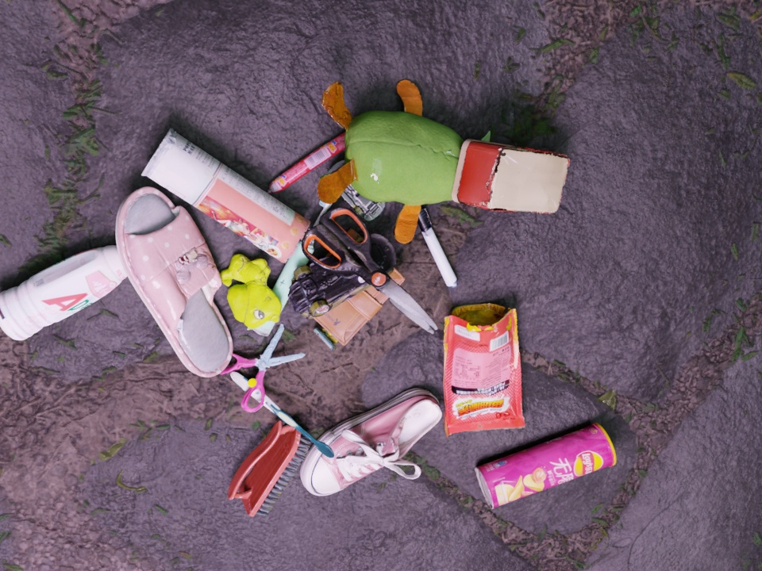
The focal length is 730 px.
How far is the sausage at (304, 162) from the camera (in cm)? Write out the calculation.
Edges: (268, 190), (344, 139)
Real size parallel to the image plane: about 12.2 cm
Apparent size = sqrt((344 - 268)^2 + (190 - 139)^2) = 92 px
Depth = focal length * real size / apparent size = 730 * 12.2 / 92 = 96.8 cm
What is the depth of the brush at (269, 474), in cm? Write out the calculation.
Edges: (299, 432), (245, 512)
Real size parallel to the image plane: about 14.2 cm
Apparent size = sqrt((299 - 245)^2 + (512 - 432)^2) = 97 px
Depth = focal length * real size / apparent size = 730 * 14.2 / 97 = 106.9 cm
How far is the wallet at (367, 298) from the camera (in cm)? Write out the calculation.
Edges: (394, 248), (326, 346)
Real size parallel to the image plane: about 16.7 cm
Apparent size = sqrt((394 - 326)^2 + (346 - 248)^2) = 119 px
Depth = focal length * real size / apparent size = 730 * 16.7 / 119 = 102.4 cm
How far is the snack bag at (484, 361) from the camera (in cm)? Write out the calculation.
Edges: (478, 303), (485, 430)
Real size parallel to the image plane: about 19.1 cm
Apparent size = sqrt((485 - 478)^2 + (430 - 303)^2) = 127 px
Depth = focal length * real size / apparent size = 730 * 19.1 / 127 = 109.8 cm
